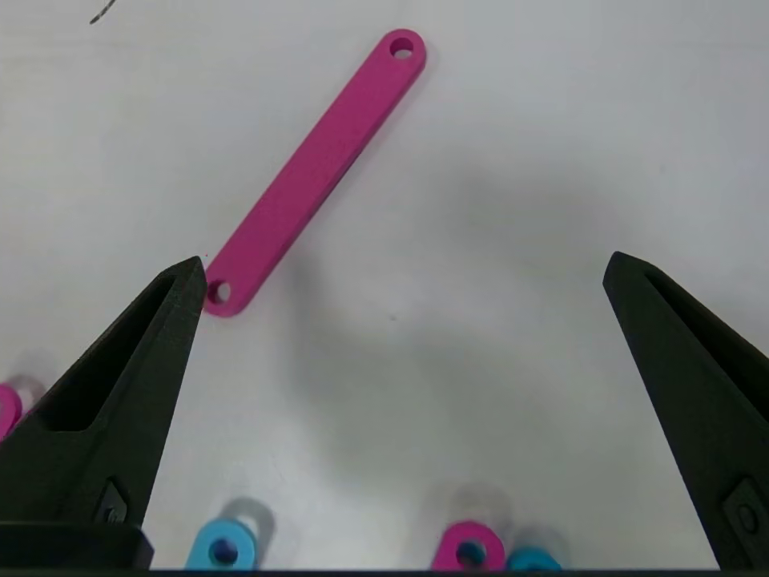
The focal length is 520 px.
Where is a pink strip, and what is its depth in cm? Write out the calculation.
Location: (334, 143)
Edges: (208, 311), (415, 34)
Span in the image = √((415 - 208)² + (311 - 34)²) = 346 px
Physical span ≈ 12.7 cm
Depth = focal length · physical span / span in the image = 520 · 12.7 / 346 = 19.1 cm
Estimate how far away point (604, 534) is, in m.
0.163
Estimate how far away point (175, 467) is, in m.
0.180
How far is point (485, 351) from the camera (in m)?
0.178
